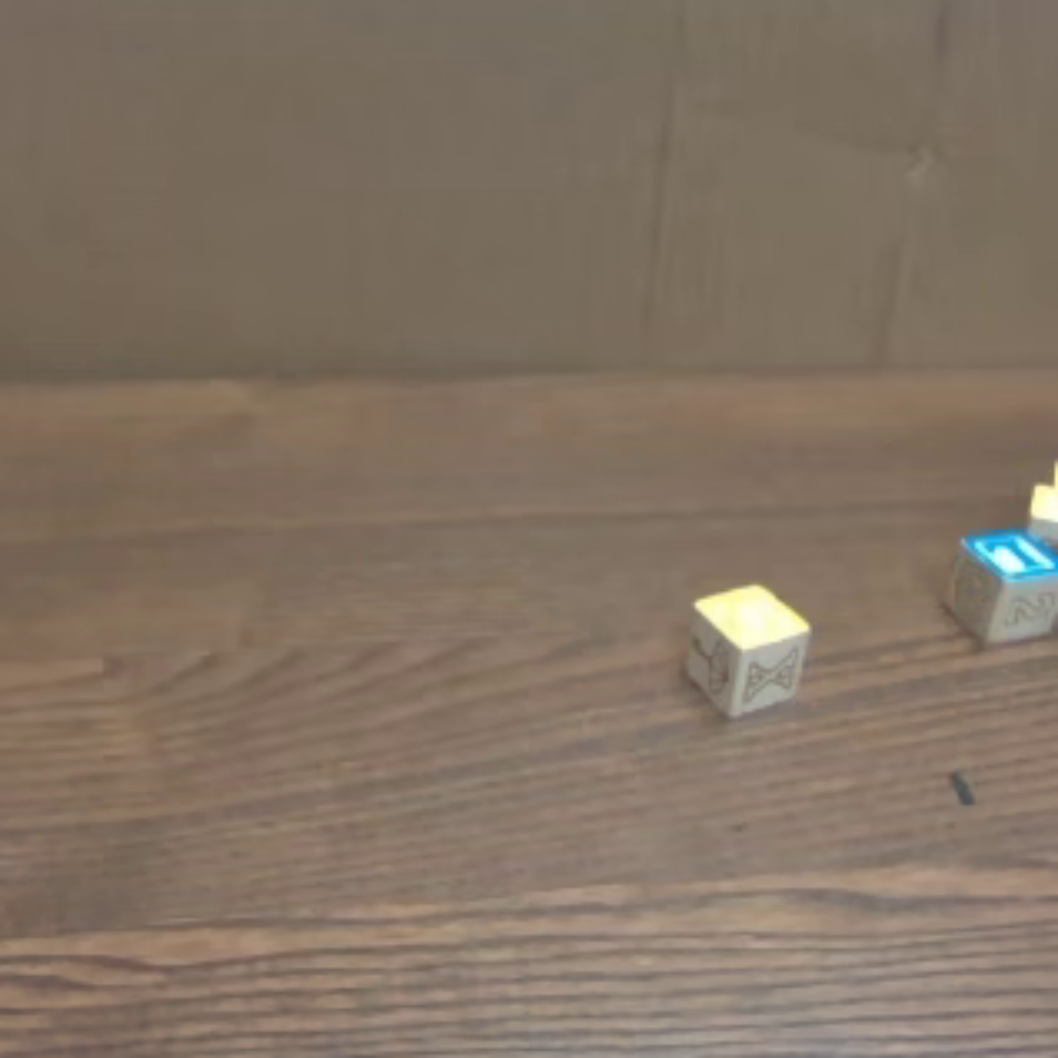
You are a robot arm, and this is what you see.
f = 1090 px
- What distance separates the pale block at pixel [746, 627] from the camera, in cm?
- The depth is 36.8 centimeters.
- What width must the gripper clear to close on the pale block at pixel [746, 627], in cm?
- 4.5 centimeters or so.
